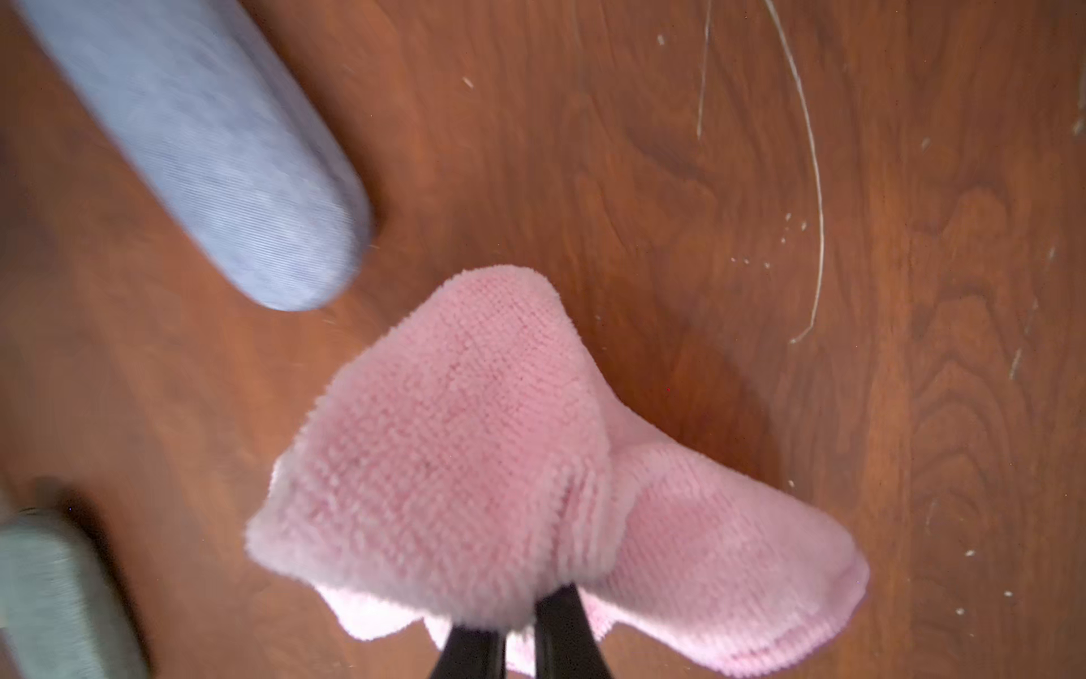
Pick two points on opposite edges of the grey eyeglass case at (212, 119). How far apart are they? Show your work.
Actual size ≈ 6.6 cm
Edge pixels: (140, 174), (284, 66)
Size in pixels = √((284 − 140)² + (174 − 66)²) = 180 px
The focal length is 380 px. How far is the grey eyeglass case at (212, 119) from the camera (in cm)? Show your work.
Distance = focal length × actual size / size in pixels = 380 × 6.6 / 180 = 13.9 cm
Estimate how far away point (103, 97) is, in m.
0.133
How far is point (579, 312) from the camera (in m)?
0.159
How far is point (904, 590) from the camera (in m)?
0.166
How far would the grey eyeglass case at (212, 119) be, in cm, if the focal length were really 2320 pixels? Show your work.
Distance = focal length × actual size / size in pixels = 2320 × 6.6 / 180 = 85.1 cm
